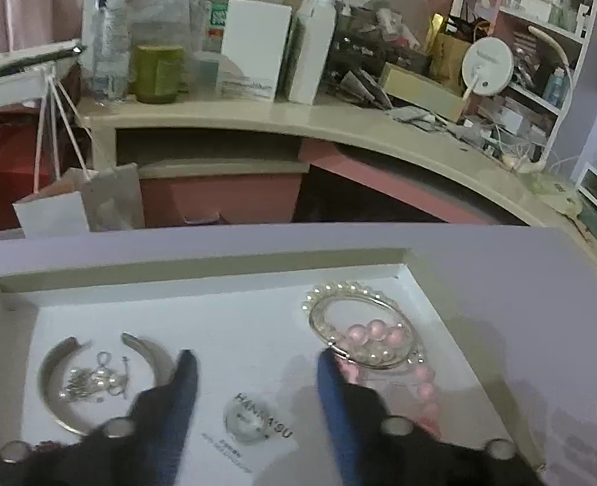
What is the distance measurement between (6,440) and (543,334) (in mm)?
413

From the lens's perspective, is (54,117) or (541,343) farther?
(54,117)

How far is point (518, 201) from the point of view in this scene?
1.878 feet

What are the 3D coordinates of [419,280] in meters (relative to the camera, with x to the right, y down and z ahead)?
(0.093, 0.027, 0.263)

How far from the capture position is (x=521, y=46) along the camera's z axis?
0.754 m

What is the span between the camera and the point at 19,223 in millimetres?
440

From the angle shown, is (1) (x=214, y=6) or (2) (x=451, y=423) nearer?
(2) (x=451, y=423)

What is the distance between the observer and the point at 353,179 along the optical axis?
64.8 cm

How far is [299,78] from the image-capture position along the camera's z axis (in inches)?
25.08

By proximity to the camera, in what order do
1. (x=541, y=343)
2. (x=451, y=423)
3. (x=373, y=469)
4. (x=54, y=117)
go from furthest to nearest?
(x=54, y=117)
(x=541, y=343)
(x=451, y=423)
(x=373, y=469)

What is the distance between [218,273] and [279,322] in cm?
5.0

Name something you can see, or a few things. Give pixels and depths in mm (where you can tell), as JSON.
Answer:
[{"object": "gold bangle", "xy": [348, 309]}, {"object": "small silver ring", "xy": [251, 420]}, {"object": "cluttered desk", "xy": [318, 119], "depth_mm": 615}, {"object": "silver cuff", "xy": [55, 388], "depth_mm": 144}]

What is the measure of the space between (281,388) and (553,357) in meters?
0.255

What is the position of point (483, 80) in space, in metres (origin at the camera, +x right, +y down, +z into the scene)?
(0.484, -0.421, 0.770)

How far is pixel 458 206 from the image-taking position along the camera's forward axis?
60.9 cm

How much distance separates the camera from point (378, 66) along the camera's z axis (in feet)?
2.771

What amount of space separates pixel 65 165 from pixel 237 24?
367 millimetres

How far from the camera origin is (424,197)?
0.616 meters
